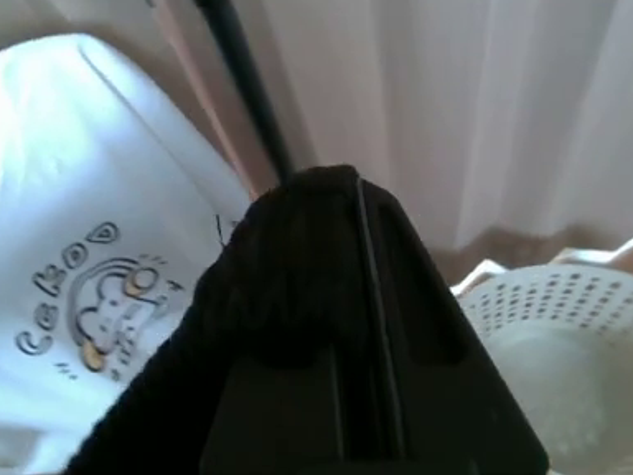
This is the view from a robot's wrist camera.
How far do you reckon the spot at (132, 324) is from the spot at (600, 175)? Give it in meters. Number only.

0.843

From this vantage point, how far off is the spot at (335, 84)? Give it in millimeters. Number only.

711

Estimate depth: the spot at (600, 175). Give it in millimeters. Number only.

988

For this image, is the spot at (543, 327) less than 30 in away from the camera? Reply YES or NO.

NO

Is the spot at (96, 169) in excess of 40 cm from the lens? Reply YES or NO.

YES

